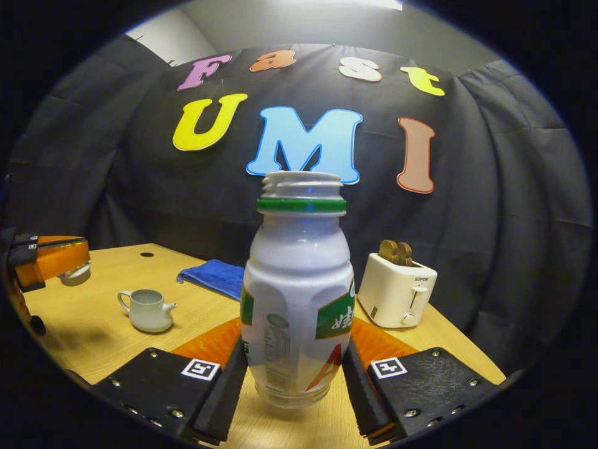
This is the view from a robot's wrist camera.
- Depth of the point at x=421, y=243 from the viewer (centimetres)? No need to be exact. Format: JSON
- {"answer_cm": 56}
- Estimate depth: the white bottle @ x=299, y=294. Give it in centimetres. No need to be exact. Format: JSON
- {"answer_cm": 7}
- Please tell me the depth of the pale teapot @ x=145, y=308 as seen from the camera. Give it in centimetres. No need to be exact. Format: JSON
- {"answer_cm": 22}
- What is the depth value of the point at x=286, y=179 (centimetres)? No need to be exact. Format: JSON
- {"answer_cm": 8}
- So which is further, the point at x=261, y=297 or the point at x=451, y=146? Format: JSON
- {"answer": "point at x=451, y=146"}
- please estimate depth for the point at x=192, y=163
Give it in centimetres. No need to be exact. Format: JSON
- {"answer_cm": 65}
